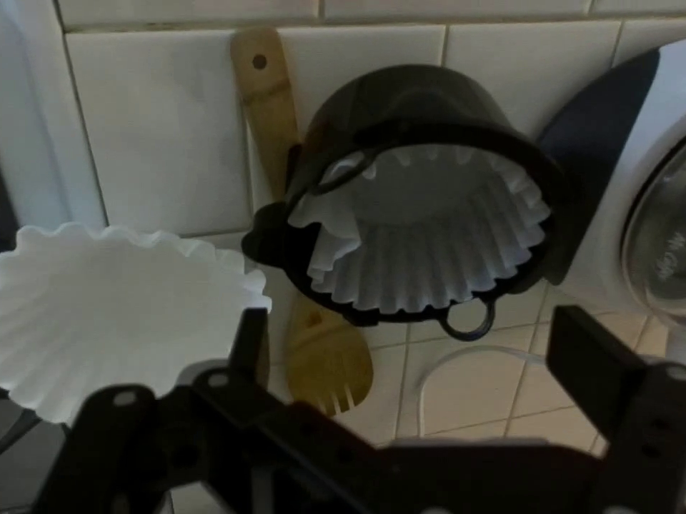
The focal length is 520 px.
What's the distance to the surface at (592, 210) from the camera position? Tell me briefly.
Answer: The surface at (592, 210) has a depth from the camera of 12.9 inches.
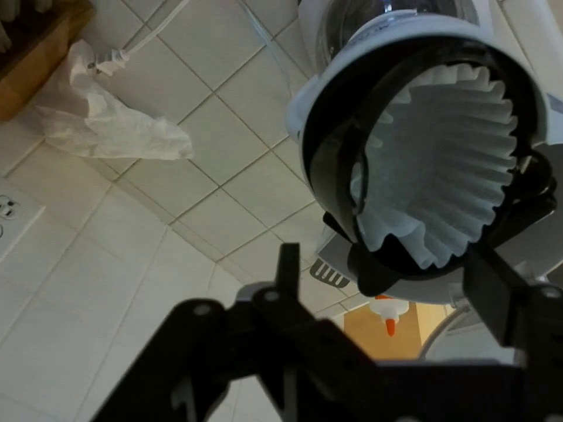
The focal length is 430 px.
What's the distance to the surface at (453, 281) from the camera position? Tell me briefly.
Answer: The surface at (453, 281) has a depth from the camera of 13.6 inches.
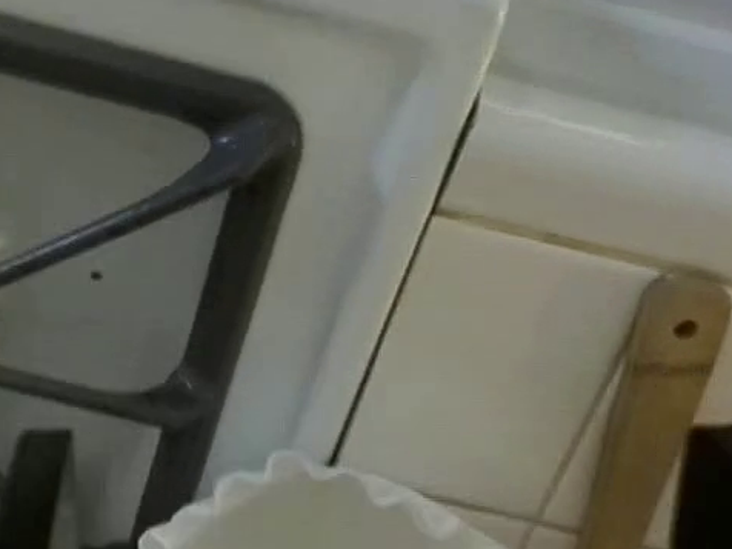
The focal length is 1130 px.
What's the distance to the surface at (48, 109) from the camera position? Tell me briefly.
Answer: The surface at (48, 109) has a depth from the camera of 14.5 inches.
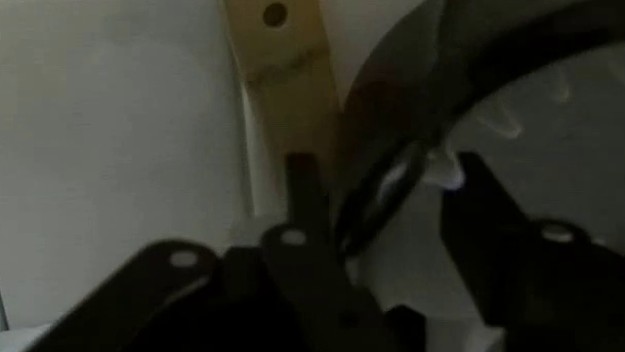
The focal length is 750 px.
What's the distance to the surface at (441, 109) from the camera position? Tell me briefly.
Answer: The surface at (441, 109) has a depth from the camera of 5.9 inches.
